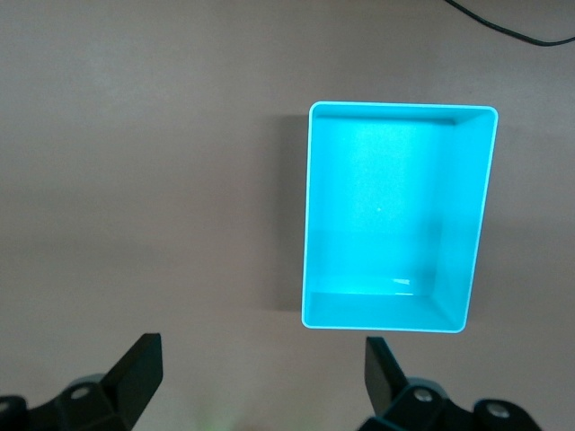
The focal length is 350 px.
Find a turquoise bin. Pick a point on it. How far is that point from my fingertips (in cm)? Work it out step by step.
Where the fingertips would meet: pixel (266, 343), depth ≈ 16.4 cm
Turquoise bin: pixel (398, 171), depth ≈ 55.5 cm
Forward = object depth - fingertip depth = 55.5 - 16.4 = 39.1 cm
Right of the fingertips ≈ 18.4 cm
Down from the fingertips ≈ -13.3 cm
Total distance = √(forward² + right² + down²) = √(39.1² + 18.4² + (-13.3)²) = 45.2 cm
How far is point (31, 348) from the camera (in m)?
0.65
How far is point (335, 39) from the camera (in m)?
0.51
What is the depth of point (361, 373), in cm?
64.2
